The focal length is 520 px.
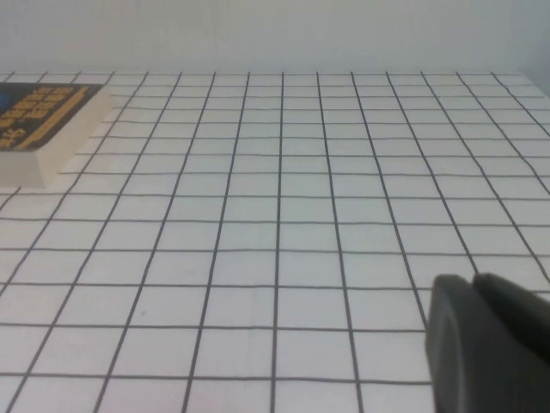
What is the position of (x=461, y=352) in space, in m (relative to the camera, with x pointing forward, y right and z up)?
(0.084, 0.031, -0.022)

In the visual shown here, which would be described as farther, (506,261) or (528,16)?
(528,16)

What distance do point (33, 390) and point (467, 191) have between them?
1.221ft

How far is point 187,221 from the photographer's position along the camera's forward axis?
16.91 inches

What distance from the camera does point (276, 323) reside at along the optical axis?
1.091 ft

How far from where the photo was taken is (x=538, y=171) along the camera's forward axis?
494 mm

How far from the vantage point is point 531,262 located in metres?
0.381

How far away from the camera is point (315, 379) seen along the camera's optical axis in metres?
0.296

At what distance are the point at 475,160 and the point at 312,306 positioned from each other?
267 millimetres

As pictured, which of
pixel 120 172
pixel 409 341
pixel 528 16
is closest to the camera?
pixel 409 341

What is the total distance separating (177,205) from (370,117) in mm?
271

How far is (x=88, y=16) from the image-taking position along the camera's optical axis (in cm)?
69.9

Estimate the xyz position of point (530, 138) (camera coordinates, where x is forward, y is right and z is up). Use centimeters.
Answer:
(55.5, 27.8, 7.9)

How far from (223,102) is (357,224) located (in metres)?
0.297

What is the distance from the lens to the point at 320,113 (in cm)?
61.6

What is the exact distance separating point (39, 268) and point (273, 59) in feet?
1.530

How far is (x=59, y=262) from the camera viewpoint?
387 millimetres

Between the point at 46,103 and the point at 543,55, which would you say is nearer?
the point at 46,103

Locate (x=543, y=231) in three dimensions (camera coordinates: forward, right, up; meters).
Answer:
(0.415, 0.218, -0.015)

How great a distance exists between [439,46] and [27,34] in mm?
563

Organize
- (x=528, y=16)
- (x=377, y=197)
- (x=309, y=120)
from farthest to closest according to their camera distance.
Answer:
(x=528, y=16) → (x=309, y=120) → (x=377, y=197)

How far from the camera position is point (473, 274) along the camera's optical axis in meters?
0.371
